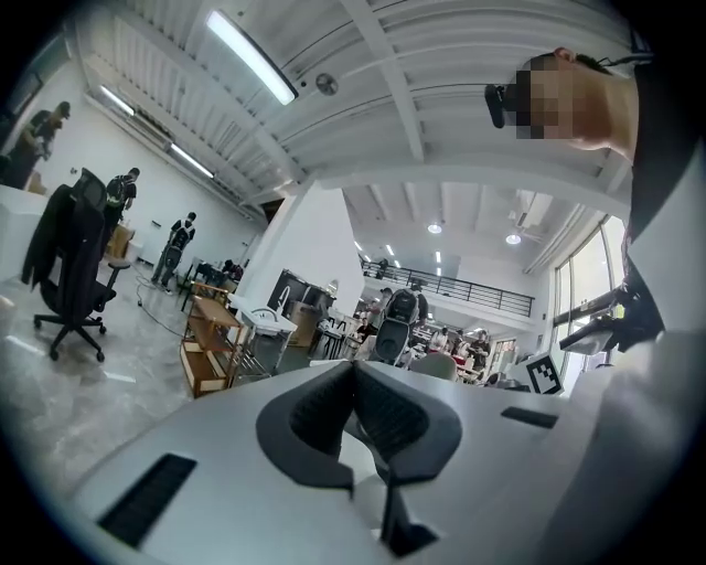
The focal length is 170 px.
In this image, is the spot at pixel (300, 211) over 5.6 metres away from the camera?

No.

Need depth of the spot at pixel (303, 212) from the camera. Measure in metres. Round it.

2.32

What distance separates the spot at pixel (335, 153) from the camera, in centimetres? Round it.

201

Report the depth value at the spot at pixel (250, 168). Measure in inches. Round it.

110

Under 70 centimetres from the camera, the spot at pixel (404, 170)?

No.

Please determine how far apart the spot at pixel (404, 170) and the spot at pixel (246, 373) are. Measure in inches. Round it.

106

